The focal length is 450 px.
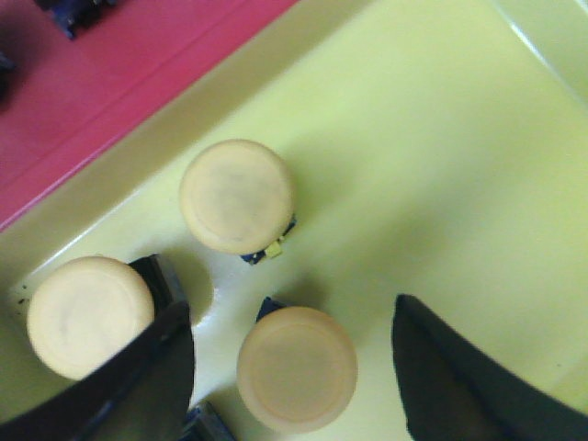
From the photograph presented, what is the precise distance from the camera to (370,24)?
236 mm

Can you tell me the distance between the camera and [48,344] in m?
0.140

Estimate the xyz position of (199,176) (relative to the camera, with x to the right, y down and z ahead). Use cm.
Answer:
(-3.0, -1.1, 14.9)

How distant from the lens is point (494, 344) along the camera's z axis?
0.707ft

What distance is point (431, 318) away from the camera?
10.1 centimetres

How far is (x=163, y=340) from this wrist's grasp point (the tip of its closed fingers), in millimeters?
39

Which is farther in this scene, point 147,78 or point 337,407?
point 147,78

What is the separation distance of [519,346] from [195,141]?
0.604 feet

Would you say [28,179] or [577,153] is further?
[577,153]

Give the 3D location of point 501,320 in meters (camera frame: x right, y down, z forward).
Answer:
(0.100, 0.052, 0.217)

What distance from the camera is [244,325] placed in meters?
0.216

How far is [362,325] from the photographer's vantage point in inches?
8.52

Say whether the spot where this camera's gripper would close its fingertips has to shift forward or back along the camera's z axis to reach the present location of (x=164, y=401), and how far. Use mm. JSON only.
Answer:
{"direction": "back", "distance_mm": 27}

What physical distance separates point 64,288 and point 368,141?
151 mm

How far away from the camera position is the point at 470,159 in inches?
8.94

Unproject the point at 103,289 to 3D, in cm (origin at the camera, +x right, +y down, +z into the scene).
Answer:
(-5.9, 2.5, 14.3)

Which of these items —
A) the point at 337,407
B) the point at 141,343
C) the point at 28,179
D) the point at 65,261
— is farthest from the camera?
the point at 65,261

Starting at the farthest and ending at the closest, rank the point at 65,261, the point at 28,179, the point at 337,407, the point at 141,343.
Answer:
the point at 65,261 → the point at 28,179 → the point at 337,407 → the point at 141,343

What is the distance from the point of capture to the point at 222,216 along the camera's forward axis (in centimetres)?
14.8

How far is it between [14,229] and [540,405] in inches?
7.82

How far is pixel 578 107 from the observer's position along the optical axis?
0.232 m

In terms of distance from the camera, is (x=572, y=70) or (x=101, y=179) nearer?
(x=101, y=179)

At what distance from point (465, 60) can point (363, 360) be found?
15.9cm

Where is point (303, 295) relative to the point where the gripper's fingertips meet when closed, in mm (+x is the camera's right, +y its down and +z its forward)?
(3, 9, 101)

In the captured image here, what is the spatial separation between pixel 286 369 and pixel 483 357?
73 mm

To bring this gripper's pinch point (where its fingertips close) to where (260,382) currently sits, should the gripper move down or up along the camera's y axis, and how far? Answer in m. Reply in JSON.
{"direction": "down", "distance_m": 0.022}

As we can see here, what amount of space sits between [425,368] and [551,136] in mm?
186
